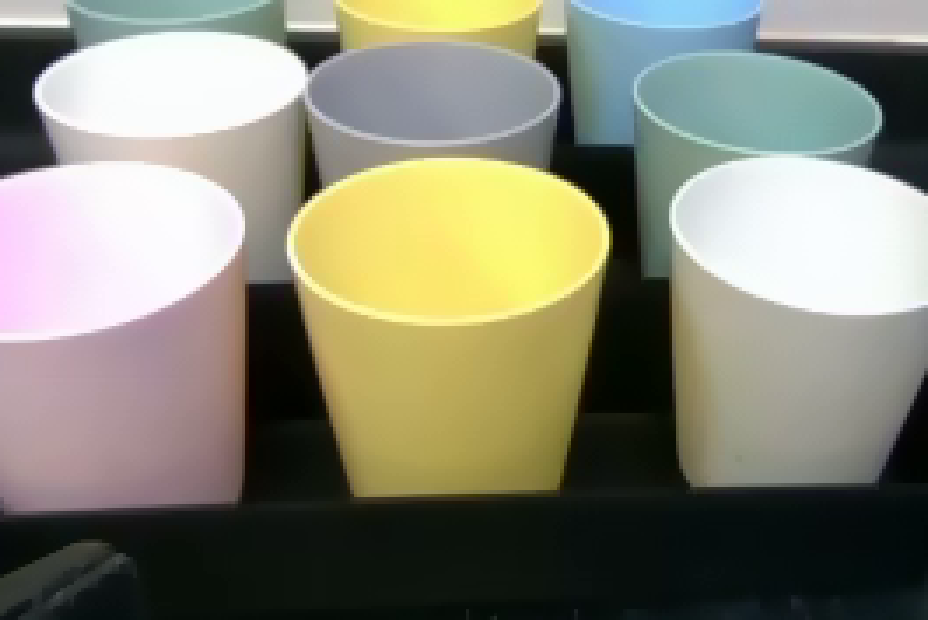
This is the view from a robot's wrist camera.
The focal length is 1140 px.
Across, is the yellow cup at x=449, y=250 bigger than 3 inches?
[1] No
[2] Yes
[1]
How far is the yellow cup at x=449, y=250 from the pale pink cup at x=61, y=281?
[1] 10.0 inches
[2] 3.8 inches
[3] 6.2 inches
[4] 2.3 inches
[2]
I'd like to know the distance between the white cup at x=824, y=257 and the black tray at x=628, y=537.
[1] 8.3 inches
[2] 18.3 inches
[3] 3.8 inches
[4] 40.0 inches
[3]
